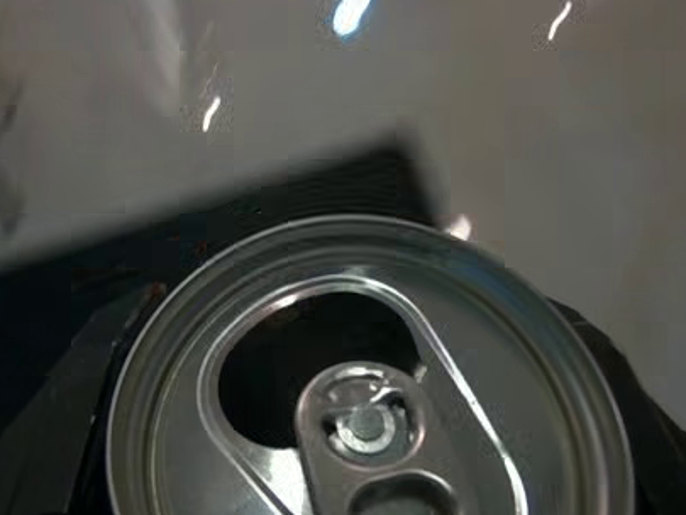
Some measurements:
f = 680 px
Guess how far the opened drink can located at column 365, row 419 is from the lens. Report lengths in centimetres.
7.2 cm.
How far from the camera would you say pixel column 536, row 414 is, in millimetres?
Looks like 71 mm.
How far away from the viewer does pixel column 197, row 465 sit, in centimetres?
I'd say 6.8 cm.
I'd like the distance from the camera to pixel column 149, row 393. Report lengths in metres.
Maybe 0.070 m.
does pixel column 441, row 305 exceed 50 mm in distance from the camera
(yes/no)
yes
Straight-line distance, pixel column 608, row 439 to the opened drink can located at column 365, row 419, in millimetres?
~24 mm
